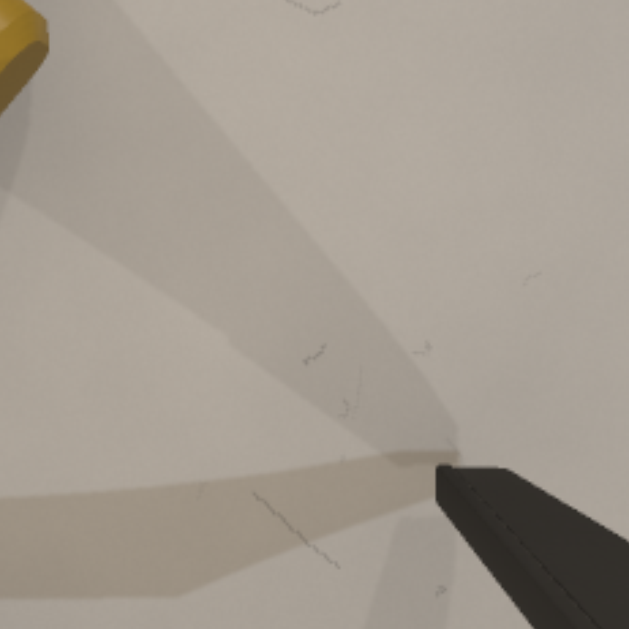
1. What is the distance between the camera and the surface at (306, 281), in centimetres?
10.8
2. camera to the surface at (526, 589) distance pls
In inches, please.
3.7
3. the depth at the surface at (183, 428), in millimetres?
110
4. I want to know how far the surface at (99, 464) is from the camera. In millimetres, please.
109
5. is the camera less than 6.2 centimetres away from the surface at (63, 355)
no
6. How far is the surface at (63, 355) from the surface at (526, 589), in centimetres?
6.3
